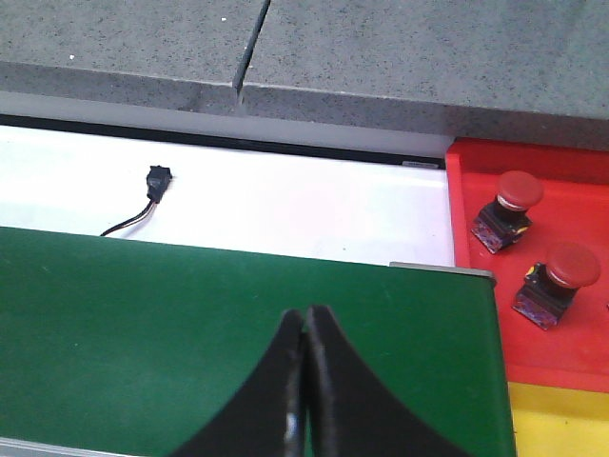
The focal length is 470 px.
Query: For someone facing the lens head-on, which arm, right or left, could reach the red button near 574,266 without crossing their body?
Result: Left.
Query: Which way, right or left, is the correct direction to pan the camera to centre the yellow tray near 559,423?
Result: Right.
